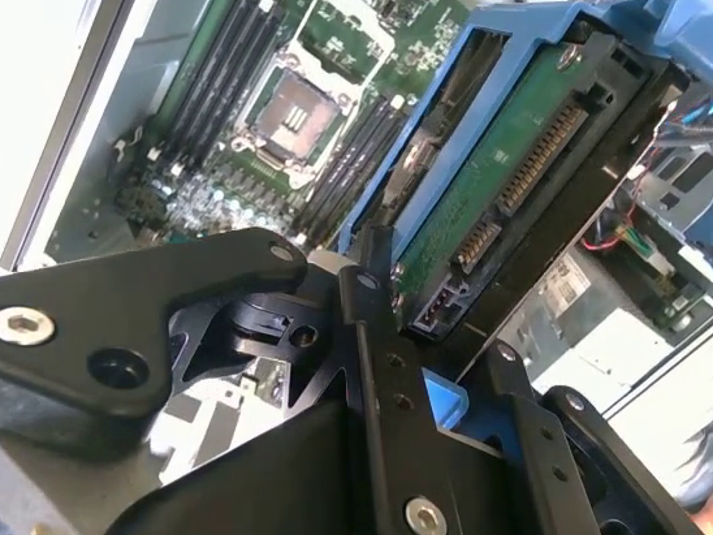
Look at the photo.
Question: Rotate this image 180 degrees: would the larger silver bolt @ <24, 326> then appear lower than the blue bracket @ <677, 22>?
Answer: No

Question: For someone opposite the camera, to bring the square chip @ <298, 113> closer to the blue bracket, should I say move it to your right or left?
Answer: Left

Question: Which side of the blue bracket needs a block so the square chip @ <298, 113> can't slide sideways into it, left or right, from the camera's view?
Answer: Left

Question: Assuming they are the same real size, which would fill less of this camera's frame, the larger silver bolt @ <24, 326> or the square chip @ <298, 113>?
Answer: The square chip

